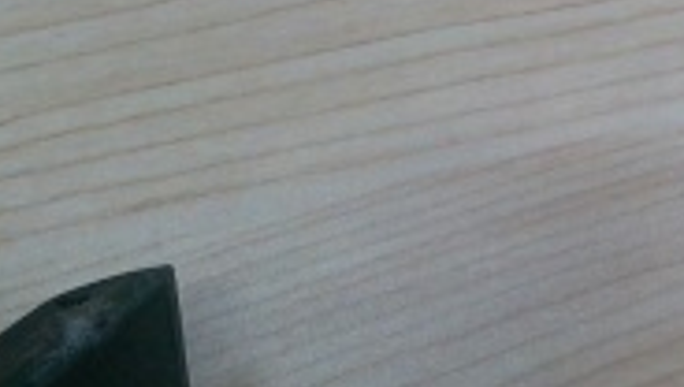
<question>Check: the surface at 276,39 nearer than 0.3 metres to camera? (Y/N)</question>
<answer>Y.</answer>
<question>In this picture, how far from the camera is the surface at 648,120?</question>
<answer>0.111 metres.</answer>
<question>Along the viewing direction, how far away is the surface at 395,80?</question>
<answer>0.122 metres.</answer>
